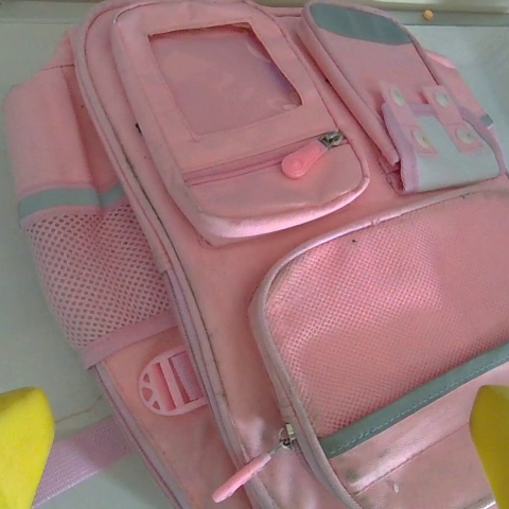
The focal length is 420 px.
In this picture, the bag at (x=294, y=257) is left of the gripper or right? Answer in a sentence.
In this image, the bag at (x=294, y=257) sits on the gripper's right.
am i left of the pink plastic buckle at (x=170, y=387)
No
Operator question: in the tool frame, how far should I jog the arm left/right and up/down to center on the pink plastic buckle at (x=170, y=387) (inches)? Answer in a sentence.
The alignment correction needed for the pink plastic buckle at (x=170, y=387) in the end effector's frame is 1.8in left and 3.3in down.
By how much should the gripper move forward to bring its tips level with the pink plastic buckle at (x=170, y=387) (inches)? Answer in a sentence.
The forward offset of the pink plastic buckle at (x=170, y=387) from the gripper's fingertips along the gripper's axis is 3.7in.
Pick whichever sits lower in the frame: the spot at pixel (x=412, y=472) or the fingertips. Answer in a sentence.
In the frame, the spot at pixel (x=412, y=472) appears lower than the fingertips.
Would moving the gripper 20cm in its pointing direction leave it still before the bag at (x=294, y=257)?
No
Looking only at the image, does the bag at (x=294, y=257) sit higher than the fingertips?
Yes.
